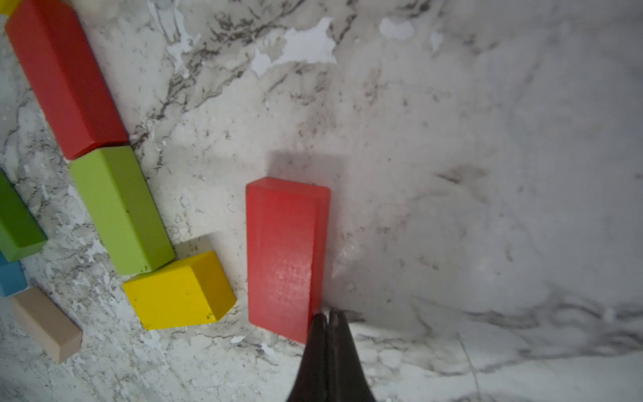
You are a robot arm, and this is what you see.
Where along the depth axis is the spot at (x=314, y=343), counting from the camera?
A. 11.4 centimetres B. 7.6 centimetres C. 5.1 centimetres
B. 7.6 centimetres
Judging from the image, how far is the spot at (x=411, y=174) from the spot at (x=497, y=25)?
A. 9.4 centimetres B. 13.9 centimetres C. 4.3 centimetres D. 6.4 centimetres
C. 4.3 centimetres
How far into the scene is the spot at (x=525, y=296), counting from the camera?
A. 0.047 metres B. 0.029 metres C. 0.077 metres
C. 0.077 metres
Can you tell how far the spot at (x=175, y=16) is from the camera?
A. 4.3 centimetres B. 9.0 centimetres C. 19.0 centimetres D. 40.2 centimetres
B. 9.0 centimetres
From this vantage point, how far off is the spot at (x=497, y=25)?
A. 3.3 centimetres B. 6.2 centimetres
B. 6.2 centimetres
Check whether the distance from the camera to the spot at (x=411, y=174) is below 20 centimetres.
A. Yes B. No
A. Yes
